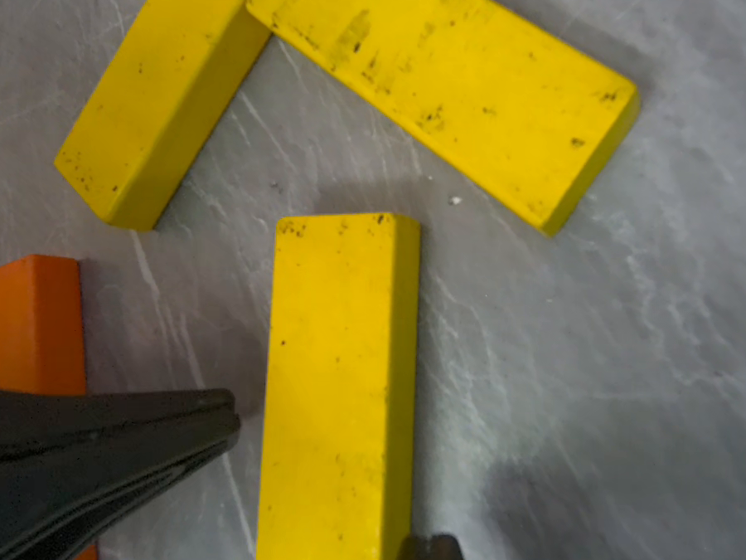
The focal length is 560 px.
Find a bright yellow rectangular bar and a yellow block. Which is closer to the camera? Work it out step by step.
Bright yellow rectangular bar: at (193, 40), depth ~ 14.0 cm
Yellow block: at (497, 95), depth ~ 10.8 cm
Comparison: 10.8 < 14.0
Answer: yellow block
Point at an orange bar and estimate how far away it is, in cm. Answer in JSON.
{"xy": [27, 340], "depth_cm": 15.0}
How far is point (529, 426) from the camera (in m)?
0.113
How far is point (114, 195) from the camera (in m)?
0.143
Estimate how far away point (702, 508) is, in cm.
10.0
